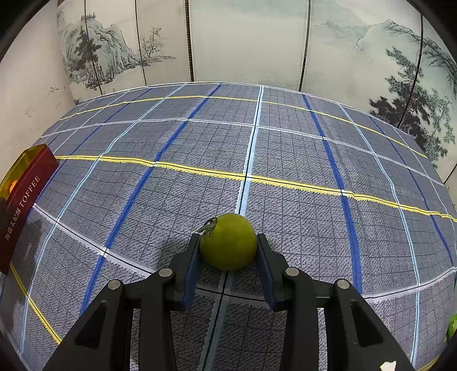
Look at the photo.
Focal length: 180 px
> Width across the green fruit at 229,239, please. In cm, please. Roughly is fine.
Something like 3 cm.
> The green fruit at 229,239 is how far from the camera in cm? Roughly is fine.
I'd say 10 cm.
